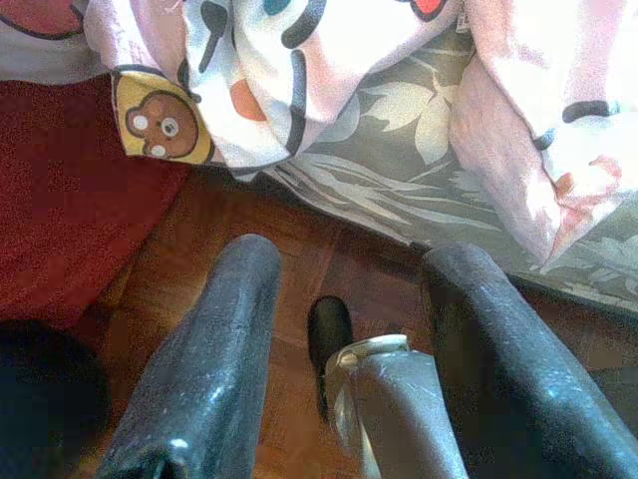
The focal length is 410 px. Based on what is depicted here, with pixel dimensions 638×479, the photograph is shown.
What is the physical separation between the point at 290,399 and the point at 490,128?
0.55 meters

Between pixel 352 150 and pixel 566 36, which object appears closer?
pixel 566 36

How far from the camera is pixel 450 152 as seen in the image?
25.3 centimetres

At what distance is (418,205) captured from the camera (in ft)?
1.09

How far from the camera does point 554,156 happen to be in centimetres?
20.7

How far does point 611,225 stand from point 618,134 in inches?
2.88

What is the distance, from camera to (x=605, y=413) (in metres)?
0.05

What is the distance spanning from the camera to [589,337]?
0.64 meters

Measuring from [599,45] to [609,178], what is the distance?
7.3 centimetres

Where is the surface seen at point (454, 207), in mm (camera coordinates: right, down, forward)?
(104, -25, 315)

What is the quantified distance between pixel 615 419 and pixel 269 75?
0.19 metres

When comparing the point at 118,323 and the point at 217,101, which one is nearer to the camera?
the point at 217,101

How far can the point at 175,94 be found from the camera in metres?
0.22

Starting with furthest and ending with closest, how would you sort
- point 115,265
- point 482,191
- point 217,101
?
point 115,265 > point 482,191 > point 217,101

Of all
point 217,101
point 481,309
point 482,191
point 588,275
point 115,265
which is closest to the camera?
point 481,309

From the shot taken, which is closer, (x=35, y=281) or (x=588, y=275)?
(x=588, y=275)

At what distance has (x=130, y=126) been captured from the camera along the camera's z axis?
231 millimetres

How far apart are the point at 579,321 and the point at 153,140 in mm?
681

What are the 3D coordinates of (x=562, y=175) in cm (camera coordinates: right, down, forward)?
(13.0, -3.5, 21.3)

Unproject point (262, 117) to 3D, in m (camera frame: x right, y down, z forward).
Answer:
(-0.032, -0.065, 0.213)

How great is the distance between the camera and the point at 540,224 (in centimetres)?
23.6

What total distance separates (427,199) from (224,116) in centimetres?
17.6

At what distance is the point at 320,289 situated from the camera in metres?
0.65
